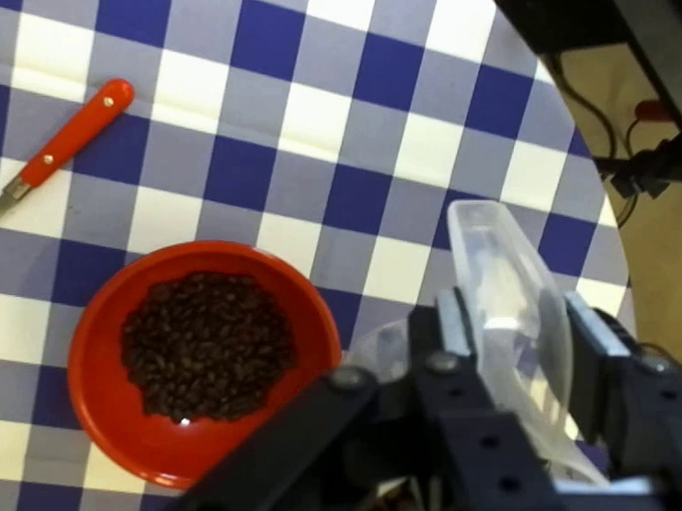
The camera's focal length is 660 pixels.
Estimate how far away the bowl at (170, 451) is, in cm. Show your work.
Actual size: about 16.0 cm
Edge pixels: (88, 434), (290, 265)
Size in pixels = sqrt((290 - 88)^2 + (434 - 265)^2) = 263 px
Distance from the camera = focal length * actual size / size in pixels = 660 * 16.0 / 263 = 40.2 cm
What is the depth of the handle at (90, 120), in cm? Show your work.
Actual size: about 9.0 cm
Edge pixels: (27, 184), (128, 83)
Size in pixels = sqrt((128 - 27)^2 + (184 - 83)^2) = 143 px
Distance from the camera = focal length * actual size / size in pixels = 660 * 9.0 / 143 = 41.5 cm
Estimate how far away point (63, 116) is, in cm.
41.4
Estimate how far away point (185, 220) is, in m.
0.441
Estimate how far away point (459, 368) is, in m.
0.127
